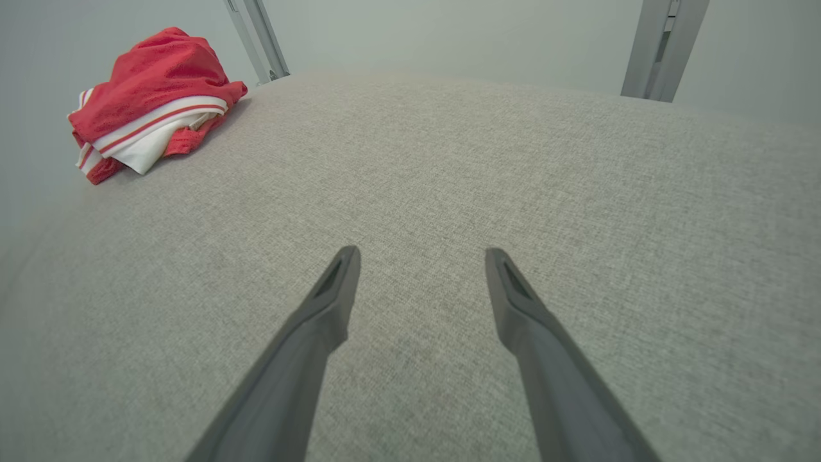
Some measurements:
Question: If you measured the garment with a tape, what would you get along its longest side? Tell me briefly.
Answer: Probably 179 millimeters.

